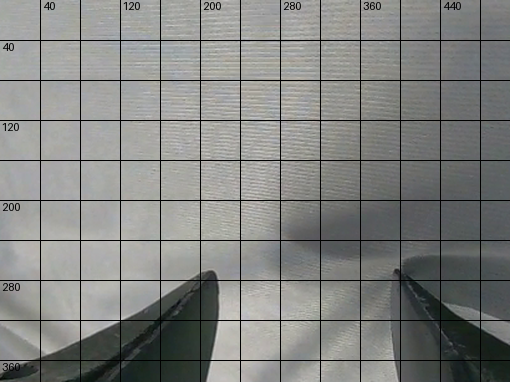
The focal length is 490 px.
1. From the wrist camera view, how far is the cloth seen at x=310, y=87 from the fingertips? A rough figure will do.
2 inches.
